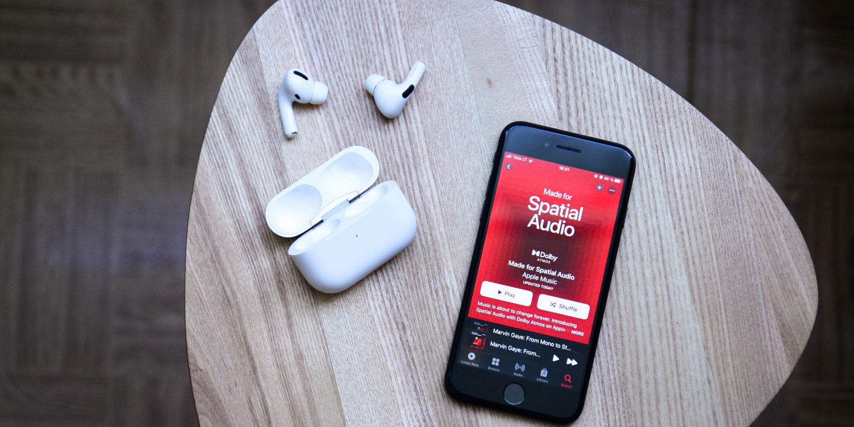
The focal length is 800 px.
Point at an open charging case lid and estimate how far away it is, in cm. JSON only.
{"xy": [322, 191], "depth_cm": 37.1}
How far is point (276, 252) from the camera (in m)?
0.375
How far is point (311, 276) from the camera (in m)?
0.361
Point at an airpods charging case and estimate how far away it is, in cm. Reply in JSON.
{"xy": [342, 220], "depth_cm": 36.2}
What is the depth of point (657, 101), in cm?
38.4
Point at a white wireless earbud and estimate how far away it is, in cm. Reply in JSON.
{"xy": [298, 94], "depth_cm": 36.7}
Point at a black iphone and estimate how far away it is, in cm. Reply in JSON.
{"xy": [540, 273], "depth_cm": 37.8}
